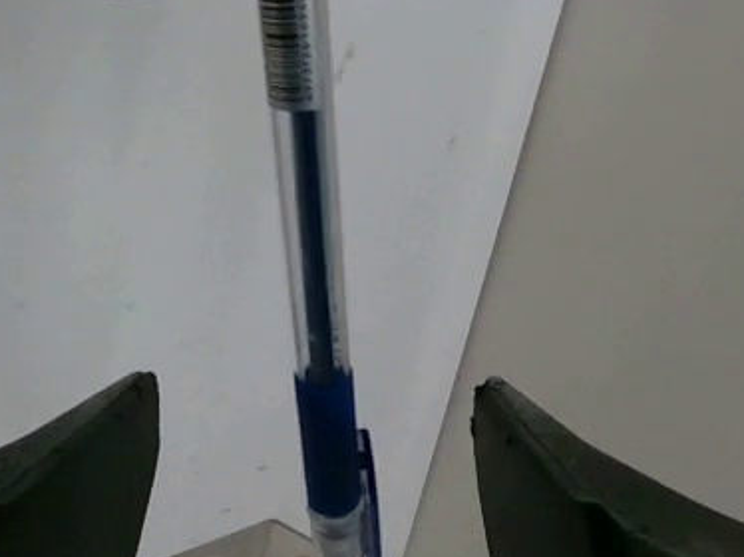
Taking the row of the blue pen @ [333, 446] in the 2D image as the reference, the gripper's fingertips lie above it.
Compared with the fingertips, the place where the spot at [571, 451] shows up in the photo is lower.
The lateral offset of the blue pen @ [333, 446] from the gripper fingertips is 0.4 centimetres right.
